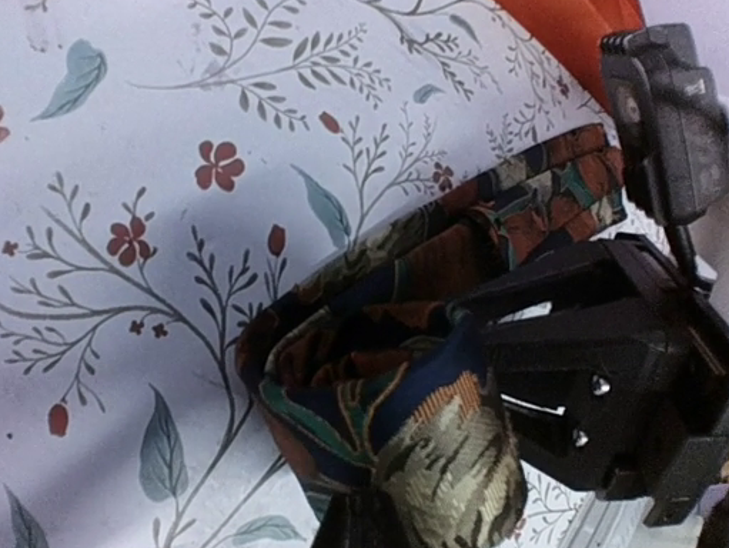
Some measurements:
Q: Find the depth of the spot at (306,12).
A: 164 mm
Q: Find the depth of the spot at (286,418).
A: 104 mm
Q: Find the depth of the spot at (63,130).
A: 107 mm
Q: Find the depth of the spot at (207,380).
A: 130 mm
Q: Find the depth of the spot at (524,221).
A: 235 mm
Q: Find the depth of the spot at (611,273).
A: 152 mm
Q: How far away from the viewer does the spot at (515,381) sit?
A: 166 mm
